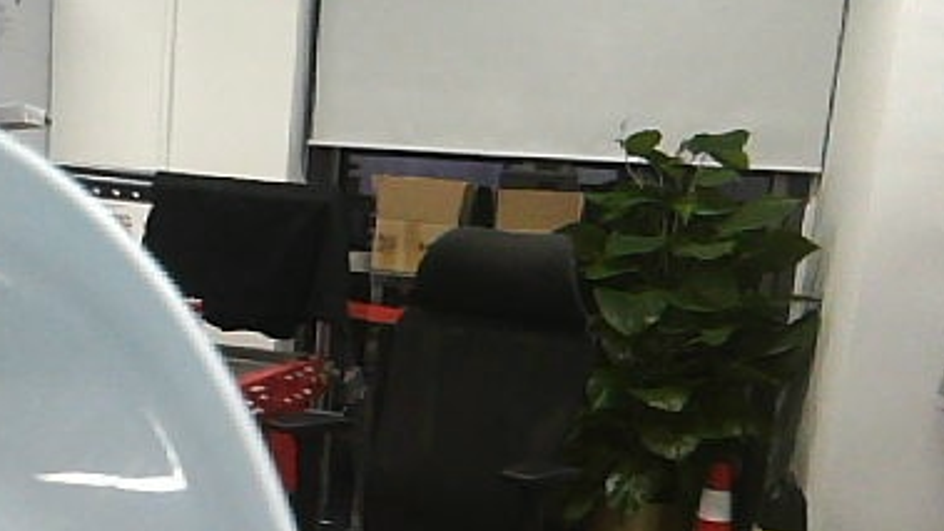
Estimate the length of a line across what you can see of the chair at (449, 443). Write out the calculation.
True size ≈ 43.1 cm
Edge pixels: (365, 428), (568, 466)
Apparent size = √((568 - 365)² + (466 - 428)²) = 207 px
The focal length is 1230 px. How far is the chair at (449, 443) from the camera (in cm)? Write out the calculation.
Distance = focal length · true size / apparent size = 1230 · 43.1 / 207 = 256.1 cm
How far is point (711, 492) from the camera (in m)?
3.151
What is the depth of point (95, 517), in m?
0.156
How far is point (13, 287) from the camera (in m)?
0.159
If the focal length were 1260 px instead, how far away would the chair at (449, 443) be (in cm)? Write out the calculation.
Distance = focal length · true size / apparent size = 1260 · 43.1 / 207 = 262.3 cm
